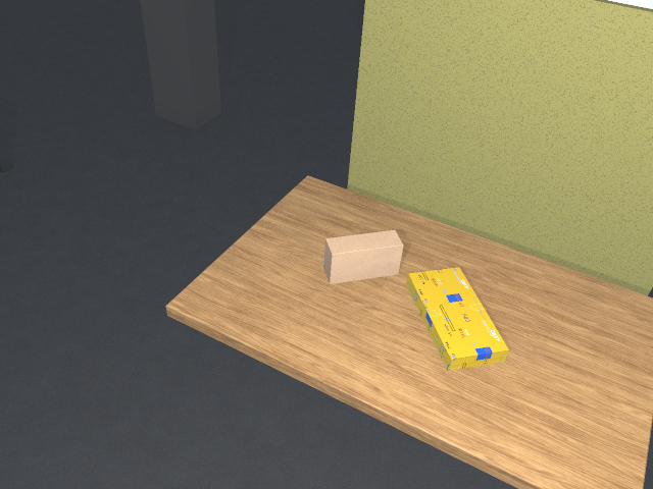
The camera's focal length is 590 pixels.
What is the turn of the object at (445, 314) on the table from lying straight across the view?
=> 77°
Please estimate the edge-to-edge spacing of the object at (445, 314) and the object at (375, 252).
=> 1.3 inches
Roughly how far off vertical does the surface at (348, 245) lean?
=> 90°
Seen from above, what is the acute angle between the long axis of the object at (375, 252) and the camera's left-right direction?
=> 15°
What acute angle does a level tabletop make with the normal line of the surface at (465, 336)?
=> 90°
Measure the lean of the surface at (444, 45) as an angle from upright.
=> 0°
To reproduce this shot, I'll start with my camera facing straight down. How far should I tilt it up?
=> 50°
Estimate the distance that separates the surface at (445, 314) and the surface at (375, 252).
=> 6.9 inches
